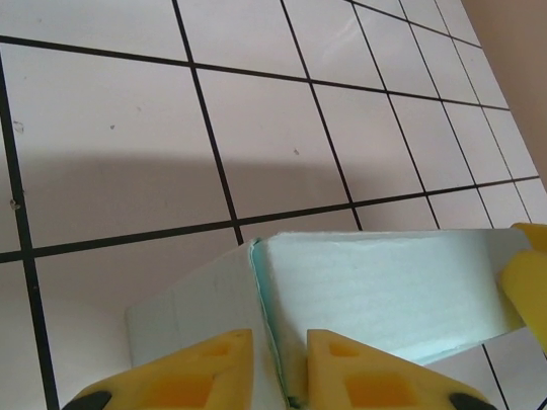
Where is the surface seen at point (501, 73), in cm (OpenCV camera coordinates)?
(35.1, -20.3, 61.3)

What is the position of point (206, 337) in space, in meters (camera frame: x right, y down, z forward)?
(-0.020, 0.040, 0.120)

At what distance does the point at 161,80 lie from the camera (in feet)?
0.733

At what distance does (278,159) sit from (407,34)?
0.280 meters

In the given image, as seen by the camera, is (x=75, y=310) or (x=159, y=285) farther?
(x=159, y=285)

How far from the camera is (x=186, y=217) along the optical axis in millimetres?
204

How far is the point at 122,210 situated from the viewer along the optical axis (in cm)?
18.5

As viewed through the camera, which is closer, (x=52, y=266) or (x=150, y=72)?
(x=52, y=266)

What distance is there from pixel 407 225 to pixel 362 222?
5.4 centimetres

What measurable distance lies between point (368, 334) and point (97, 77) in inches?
7.01

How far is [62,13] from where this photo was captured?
201mm

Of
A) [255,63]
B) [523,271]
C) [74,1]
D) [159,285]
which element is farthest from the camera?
[255,63]

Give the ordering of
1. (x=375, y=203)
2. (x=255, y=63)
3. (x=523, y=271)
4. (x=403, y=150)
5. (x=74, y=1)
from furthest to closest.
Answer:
(x=403, y=150) > (x=375, y=203) > (x=255, y=63) > (x=74, y=1) > (x=523, y=271)

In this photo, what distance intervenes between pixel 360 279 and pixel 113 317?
0.111 meters

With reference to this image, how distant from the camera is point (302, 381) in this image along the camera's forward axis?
91 millimetres

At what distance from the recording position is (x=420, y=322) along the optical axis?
0.117 m

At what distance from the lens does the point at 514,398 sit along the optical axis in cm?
32.2

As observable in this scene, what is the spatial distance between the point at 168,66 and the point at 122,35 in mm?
29

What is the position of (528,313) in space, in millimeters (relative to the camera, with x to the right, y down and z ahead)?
(90, 38, 140)

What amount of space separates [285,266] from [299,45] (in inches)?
10.00

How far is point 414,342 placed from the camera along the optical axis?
4.44 inches

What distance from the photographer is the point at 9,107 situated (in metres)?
0.171

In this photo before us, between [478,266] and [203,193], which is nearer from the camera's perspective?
[478,266]
